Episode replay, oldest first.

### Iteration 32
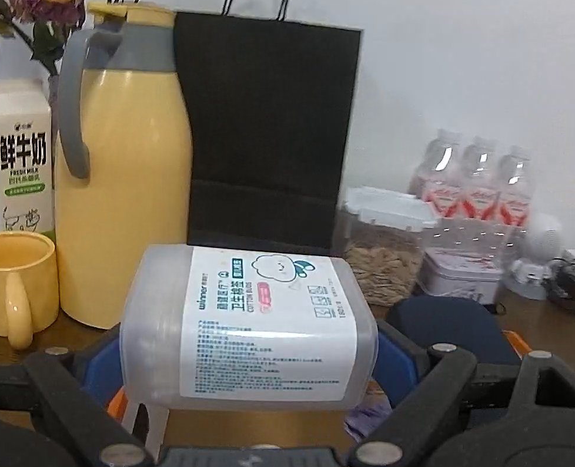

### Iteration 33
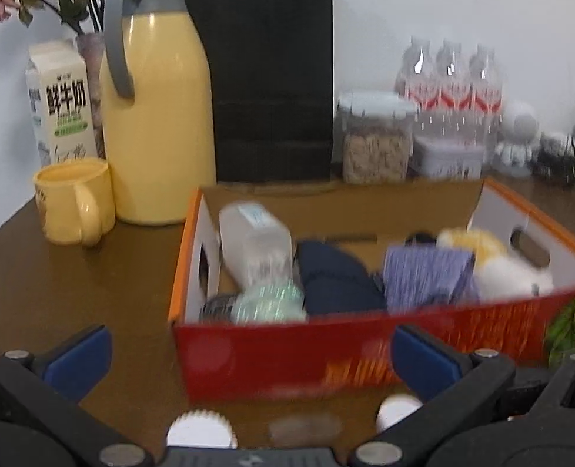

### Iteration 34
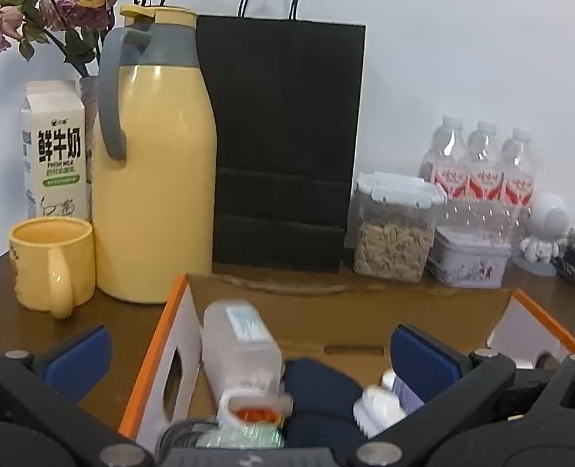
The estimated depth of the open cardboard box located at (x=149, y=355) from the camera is 252 mm.
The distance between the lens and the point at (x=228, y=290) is 379 mm.
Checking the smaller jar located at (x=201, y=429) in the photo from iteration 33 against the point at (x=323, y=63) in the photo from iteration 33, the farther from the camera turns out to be the point at (x=323, y=63) in the photo from iteration 33.
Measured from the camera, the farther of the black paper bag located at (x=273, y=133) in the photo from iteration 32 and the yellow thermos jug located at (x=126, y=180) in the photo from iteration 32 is the black paper bag.
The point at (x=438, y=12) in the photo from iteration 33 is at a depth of 655 mm.
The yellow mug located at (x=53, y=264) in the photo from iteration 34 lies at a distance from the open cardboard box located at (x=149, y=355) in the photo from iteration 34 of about 182 mm.
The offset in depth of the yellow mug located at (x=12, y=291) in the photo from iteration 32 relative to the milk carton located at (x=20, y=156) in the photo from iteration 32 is -109 mm.
